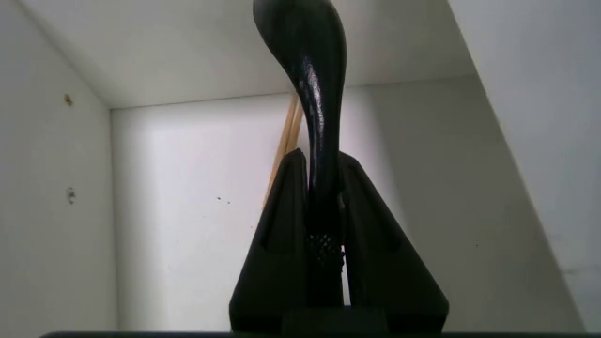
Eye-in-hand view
Query: is the spot at pixel column 366, row 131 closer than 50 centimeters to the camera
Result: Yep.
Query: What's the range from the camera to the spot at pixel column 562, row 222? Answer in a sentence.
Result: Looking through the camera, the spot at pixel column 562, row 222 is about 9 centimeters away.
Query: Please estimate how far the spot at pixel column 430, row 154 lies from the spot at pixel column 562, row 222. Answer in a sentence.
Result: A straight line from the spot at pixel column 430, row 154 to the spot at pixel column 562, row 222 would be 20 centimeters long.
